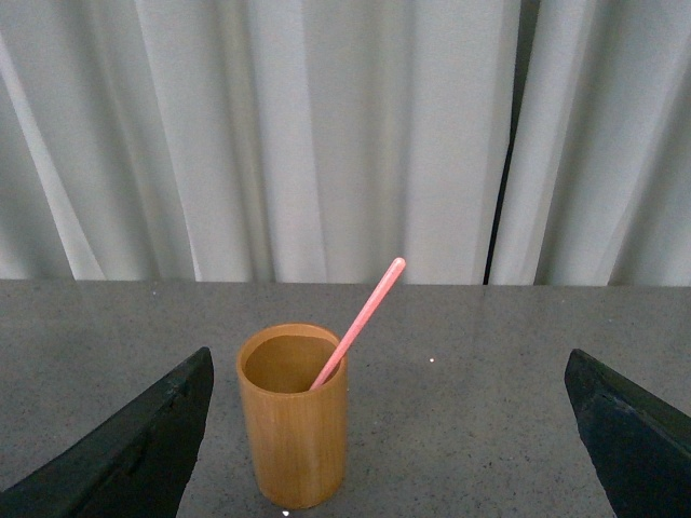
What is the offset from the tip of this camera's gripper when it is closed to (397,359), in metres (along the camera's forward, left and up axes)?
(0.399, -0.052, -0.088)

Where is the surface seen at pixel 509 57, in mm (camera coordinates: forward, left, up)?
(486, -186, 237)

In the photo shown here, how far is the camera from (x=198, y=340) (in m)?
0.534

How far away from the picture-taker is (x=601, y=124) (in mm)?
536

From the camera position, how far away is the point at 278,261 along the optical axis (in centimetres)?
65.3

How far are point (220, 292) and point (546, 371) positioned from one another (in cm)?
44.1

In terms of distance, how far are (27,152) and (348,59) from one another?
0.443 meters

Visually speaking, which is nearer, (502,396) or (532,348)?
(502,396)

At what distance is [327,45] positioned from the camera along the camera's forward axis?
0.468m

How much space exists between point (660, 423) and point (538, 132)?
0.521m

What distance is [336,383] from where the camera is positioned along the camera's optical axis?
0.990 ft

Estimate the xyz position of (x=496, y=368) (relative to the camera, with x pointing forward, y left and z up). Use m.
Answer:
(0.485, -0.170, -0.118)

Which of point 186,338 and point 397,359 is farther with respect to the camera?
point 186,338

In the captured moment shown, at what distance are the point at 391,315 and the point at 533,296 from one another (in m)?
0.213

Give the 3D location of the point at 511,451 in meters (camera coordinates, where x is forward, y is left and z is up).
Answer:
(0.390, -0.151, -0.171)

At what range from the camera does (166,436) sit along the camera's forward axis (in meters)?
0.078

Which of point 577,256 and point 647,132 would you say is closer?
point 647,132

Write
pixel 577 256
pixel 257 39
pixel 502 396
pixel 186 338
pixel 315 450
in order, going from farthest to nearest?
pixel 577 256 > pixel 186 338 > pixel 257 39 > pixel 502 396 > pixel 315 450

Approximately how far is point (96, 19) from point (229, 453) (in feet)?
1.682

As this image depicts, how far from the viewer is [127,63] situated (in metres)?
0.533

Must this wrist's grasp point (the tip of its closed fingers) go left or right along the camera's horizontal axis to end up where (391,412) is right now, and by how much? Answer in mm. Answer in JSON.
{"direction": "right", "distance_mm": 38}

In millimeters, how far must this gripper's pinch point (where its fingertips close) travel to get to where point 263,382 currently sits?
263

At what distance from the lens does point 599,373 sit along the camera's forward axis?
88mm

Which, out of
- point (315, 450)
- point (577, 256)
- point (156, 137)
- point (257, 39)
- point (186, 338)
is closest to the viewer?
point (315, 450)

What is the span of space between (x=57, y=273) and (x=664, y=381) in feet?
2.824

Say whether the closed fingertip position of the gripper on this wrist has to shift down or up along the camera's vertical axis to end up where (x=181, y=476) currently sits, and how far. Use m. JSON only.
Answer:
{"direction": "down", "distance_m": 0.020}

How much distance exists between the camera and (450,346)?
1.705 feet
